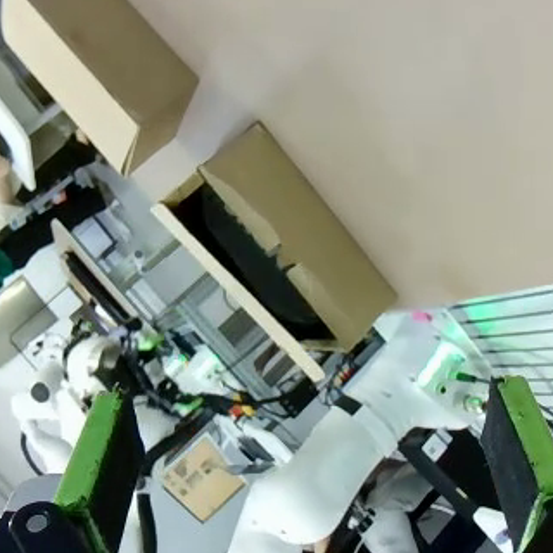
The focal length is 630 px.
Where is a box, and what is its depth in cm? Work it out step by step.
Location: (249, 216)
Opposite edges: (203, 164), (360, 339)
Apparent size = sqrt((360 - 203)^2 + (339 - 164)^2) = 235 px
Actual size: about 25.3 cm
Depth = focal length * actual size / apparent size = 630 * 25.3 / 235 = 67.8 cm
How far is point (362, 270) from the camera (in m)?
0.682
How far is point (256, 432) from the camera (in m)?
2.729
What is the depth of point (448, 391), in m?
0.911
